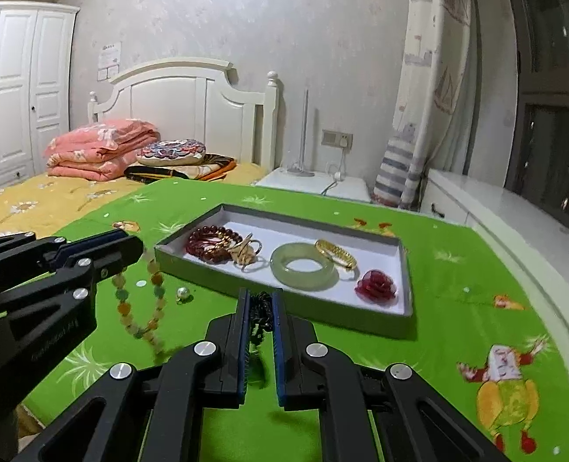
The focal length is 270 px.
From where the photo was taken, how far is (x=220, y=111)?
1.47 meters

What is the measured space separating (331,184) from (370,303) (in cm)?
107.4

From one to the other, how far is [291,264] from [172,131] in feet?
5.27

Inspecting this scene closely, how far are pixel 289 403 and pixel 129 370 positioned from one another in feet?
0.15

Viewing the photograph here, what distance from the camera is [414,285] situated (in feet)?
1.06

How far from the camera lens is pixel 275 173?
1.44m

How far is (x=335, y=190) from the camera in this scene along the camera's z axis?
1214mm

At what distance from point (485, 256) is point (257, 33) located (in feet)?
5.12

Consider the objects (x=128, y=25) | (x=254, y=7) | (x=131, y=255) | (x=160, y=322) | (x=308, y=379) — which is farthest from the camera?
(x=128, y=25)

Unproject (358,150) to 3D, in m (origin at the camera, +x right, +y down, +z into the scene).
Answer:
(0.421, -0.452, 1.441)

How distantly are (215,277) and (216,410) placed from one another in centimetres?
14.3

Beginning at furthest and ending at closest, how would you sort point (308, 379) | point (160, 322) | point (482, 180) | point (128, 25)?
point (128, 25)
point (482, 180)
point (160, 322)
point (308, 379)

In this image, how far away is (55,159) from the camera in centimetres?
123.1

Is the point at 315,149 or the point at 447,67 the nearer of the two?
the point at 447,67

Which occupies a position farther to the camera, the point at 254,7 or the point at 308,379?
the point at 254,7

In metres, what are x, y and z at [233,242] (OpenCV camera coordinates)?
(-0.073, 0.016, 0.383)

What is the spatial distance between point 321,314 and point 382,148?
137.8 centimetres

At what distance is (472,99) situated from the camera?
0.77 metres

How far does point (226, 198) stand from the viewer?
21.82 inches

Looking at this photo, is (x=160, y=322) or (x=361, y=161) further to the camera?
(x=361, y=161)

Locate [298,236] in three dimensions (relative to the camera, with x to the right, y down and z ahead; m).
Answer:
(0.022, 0.008, 0.414)

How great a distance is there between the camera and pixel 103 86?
157.6 cm

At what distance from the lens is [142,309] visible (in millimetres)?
246
